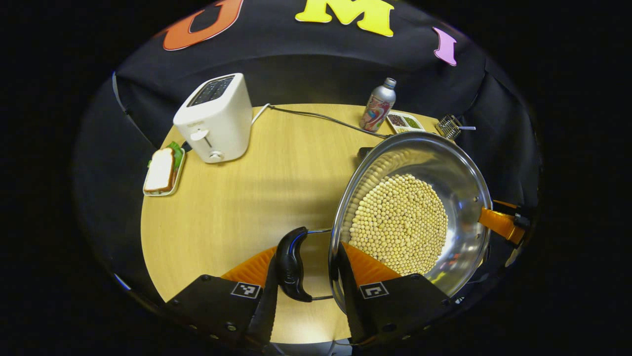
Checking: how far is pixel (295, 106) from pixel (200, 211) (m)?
0.358

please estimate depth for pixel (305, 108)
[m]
0.373

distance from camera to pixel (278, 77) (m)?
0.310

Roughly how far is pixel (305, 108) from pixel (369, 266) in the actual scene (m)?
0.404

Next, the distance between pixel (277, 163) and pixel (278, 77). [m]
0.260

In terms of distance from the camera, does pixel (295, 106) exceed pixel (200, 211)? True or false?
true

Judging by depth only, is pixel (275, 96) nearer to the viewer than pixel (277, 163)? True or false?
false

